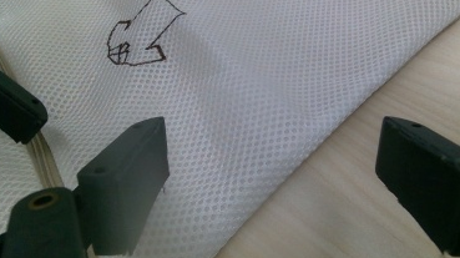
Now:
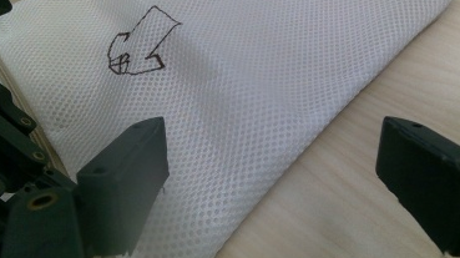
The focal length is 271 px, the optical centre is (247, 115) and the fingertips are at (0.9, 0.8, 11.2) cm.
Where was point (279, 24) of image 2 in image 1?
[289, 17]
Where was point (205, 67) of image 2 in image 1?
[208, 61]
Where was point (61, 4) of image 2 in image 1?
out of view
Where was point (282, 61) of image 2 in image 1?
[289, 58]
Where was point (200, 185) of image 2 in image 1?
[196, 187]
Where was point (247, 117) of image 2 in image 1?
[250, 117]
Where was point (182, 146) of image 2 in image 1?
[180, 144]
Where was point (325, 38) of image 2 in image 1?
[337, 34]
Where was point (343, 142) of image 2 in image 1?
[357, 146]
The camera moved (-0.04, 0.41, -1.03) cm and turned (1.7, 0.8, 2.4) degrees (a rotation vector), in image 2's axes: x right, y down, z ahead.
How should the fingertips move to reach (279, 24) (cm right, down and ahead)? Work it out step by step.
Match in image 1: (289, 17)
Lens distortion: small
With the camera's turn undone = (289, 17) rotated by (-1.7, -0.8, -2.4) degrees = (281, 25)
Disparity in x = 281 − 279 = 2 px, too small to triangulate
Depth by eye ≈ 20.9 cm
Right of the camera = (x − centre x) × depth / focal length = (279 − 247) × 20.9 / 271 = 2.5 cm
Down from the camera = (y − centre y) × depth / focal length = (24 − 115) × 20.9 / 271 = -7.0 cm
From the fingertips = (right, down, depth) − fingertips = (2.5, -7.0, 20.9) − (0.9, 0.8, 11.2) = (1.6, -7.8, 9.7) cm
Between the fingers? no
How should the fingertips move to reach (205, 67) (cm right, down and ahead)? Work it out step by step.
Match in image 1: (208, 61)
Lens distortion: small
With the camera's turn undone = (208, 61) rotated by (-1.7, -0.8, -2.4) degrees = (202, 71)
Disparity in y = 71 − 67 = 4 px, too small to triangulate
Depth by eye ≈ 19.3 cm
Right of the camera = (x − centre x) × depth / focal length = (205 − 247) × 19.3 / 271 = -3.0 cm
Down from the camera = (y − centre y) × depth / focal length = (67 − 115) × 19.3 / 271 = -3.4 cm
From the fingertips = (right, down, depth) − fingertips = (-3.0, -3.4, 19.3) − (0.9, 0.8, 11.2) = (-3.9, -4.2, 8.1) cm
Between the fingers? no
